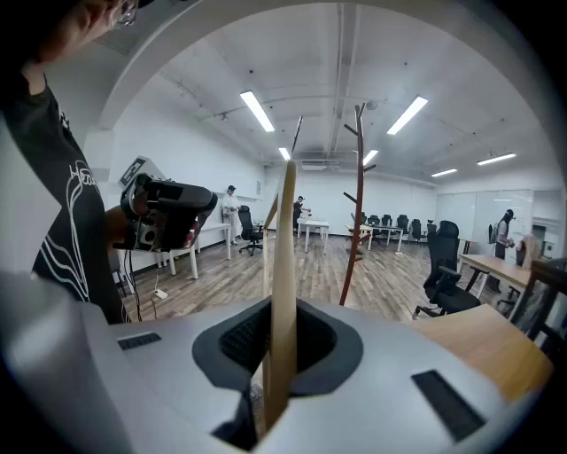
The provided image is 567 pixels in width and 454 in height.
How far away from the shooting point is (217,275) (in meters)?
1.953

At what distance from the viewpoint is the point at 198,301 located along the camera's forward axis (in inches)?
51.25

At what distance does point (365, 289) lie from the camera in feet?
5.482

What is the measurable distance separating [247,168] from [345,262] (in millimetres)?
4201

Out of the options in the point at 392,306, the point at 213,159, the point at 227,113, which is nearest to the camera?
the point at 392,306

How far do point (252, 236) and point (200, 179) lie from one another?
1.753m

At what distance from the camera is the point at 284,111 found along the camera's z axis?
8.296ft

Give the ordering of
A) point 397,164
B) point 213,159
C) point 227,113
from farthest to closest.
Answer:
point 397,164, point 213,159, point 227,113

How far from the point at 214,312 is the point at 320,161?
566.3 centimetres

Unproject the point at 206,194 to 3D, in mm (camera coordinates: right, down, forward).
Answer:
(-113, -49, 179)

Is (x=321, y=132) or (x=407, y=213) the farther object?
(x=407, y=213)

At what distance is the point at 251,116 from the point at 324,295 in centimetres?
386.3

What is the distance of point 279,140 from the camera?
387.8 cm

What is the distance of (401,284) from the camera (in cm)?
168.9

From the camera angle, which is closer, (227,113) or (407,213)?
(227,113)

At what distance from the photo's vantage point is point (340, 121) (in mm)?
2671

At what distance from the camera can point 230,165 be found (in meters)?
3.543

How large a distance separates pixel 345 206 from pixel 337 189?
0.794 m

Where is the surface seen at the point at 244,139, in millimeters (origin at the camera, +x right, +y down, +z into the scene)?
(-1139, -2610, 3466)

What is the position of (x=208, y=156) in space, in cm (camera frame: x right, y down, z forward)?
(-177.2, -169.0, 271.3)

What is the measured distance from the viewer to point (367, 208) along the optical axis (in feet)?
16.853

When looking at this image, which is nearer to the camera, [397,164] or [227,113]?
[227,113]

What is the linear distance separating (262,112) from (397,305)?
11.676ft
